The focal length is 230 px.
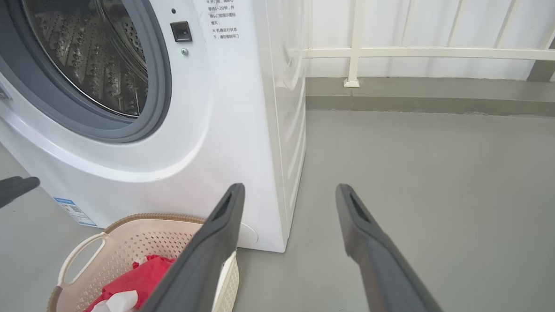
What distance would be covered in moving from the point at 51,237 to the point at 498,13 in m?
1.67

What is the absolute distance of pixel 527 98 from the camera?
86.9 centimetres

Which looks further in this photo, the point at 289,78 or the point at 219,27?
the point at 289,78

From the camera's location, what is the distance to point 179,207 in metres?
0.46

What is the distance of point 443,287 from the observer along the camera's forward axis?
419 millimetres

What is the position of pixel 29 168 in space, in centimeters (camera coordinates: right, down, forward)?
(-54.2, 2.7, 48.9)

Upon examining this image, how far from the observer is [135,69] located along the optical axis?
2.031ft

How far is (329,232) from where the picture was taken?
0.54 metres

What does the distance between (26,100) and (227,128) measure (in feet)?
1.24

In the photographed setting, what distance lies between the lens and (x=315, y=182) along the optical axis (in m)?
0.68

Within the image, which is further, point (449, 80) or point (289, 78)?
point (449, 80)

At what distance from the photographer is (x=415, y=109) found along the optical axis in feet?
3.22

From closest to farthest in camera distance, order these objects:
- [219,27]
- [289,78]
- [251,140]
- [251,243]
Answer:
1. [219,27]
2. [251,140]
3. [289,78]
4. [251,243]

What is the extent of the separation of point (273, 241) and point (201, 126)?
271mm

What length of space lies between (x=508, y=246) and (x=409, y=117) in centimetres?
58.4

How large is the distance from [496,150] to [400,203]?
0.43 metres

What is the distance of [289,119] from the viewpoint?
1.404 ft

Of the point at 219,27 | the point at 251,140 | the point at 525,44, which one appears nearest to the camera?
the point at 219,27

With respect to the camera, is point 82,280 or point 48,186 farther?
point 48,186

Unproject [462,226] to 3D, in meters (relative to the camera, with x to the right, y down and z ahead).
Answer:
(0.419, 0.161, 0.513)

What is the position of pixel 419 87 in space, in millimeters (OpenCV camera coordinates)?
(634, -305, 1014)

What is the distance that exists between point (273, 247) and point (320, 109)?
2.342ft

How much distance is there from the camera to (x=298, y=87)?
50.2 cm
